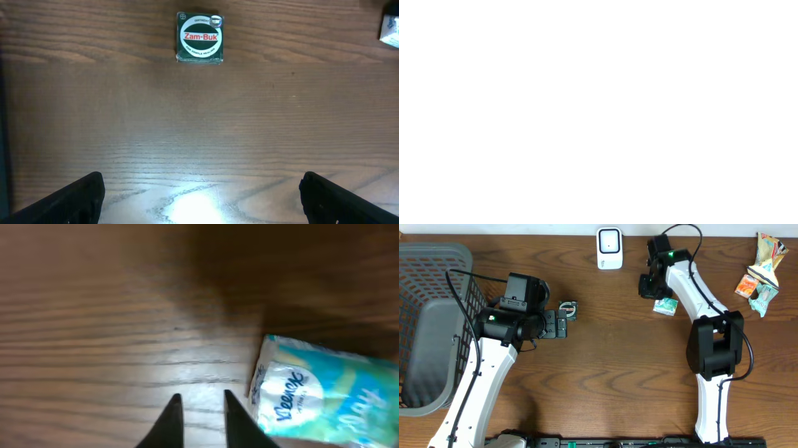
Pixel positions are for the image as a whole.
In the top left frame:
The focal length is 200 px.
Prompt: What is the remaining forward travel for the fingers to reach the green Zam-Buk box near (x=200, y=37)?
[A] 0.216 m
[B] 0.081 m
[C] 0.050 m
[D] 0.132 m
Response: A

